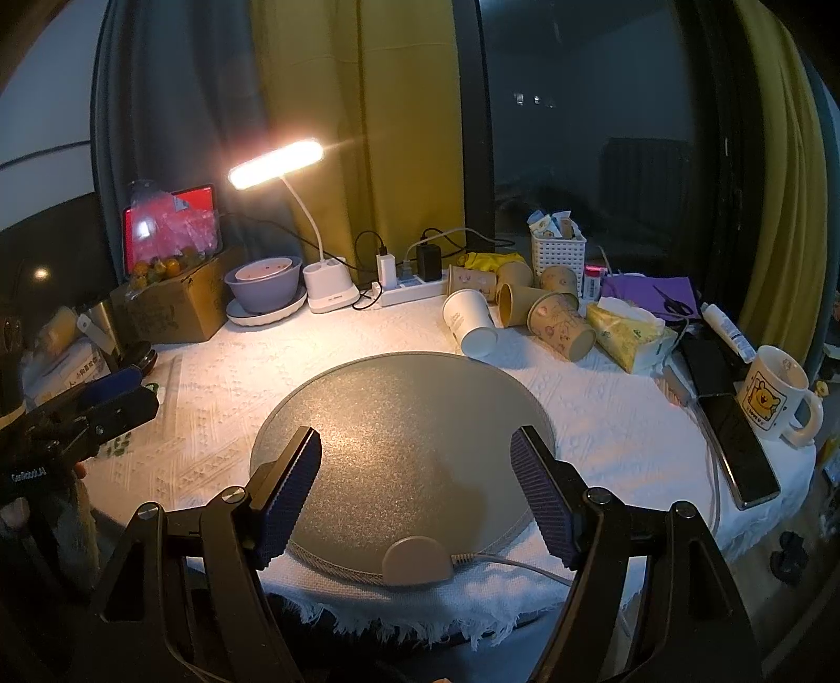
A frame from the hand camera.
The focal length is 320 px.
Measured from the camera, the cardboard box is 460 mm away.
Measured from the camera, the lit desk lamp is 605 mm away.
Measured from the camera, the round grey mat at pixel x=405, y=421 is 325 mm away.
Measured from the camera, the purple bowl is 529 mm away.
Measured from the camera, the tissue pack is 348 mm away.
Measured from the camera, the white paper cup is 404 mm away.
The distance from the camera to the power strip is 587 mm.
